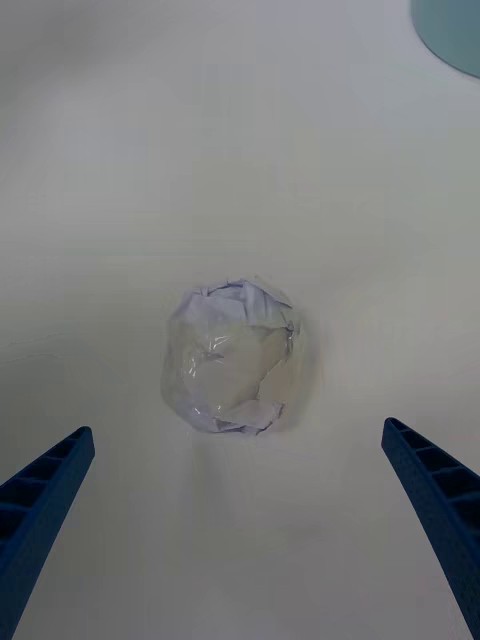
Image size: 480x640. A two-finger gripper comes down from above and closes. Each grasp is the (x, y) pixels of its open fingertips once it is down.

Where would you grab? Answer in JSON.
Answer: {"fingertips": [[150, 398], [311, 321]]}

